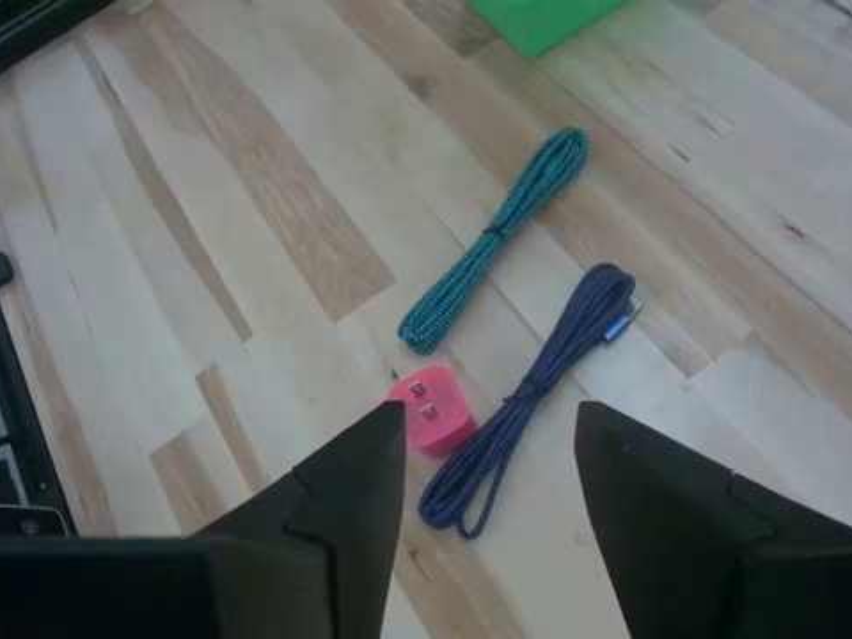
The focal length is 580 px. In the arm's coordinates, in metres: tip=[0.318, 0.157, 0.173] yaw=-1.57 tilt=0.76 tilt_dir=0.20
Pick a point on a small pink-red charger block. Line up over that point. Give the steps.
Small pink-red charger block: pixel (433, 407)
Spot straight below the gripper: (532, 503)
Gap right in the image ~ -0.042 m
Gap up in the image ~ 0.041 m
Image right, in the arm's axes = (cos(yaw), sin(yaw)) = (cos(-1.57), sin(-1.57)) = (0.001, -1.000)
Image up, in the arm's axes = (-sin(yaw), cos(yaw)) = (1.000, 0.001)
Move = gap right * image right + gap up * image up = -0.042 * (0.001, -1.000) + 0.041 * (1.000, 0.001) = (0.041, 0.042) m
Goal = tip + move = (0.318, 0.157) + (0.041, 0.042) = (0.359, 0.199) m
Distance to move = sqrt(0.041**2 + 0.042**2) = 0.059 m
Lined up before moving (within 0.02 m)? 0.059 >= 0.02, so no
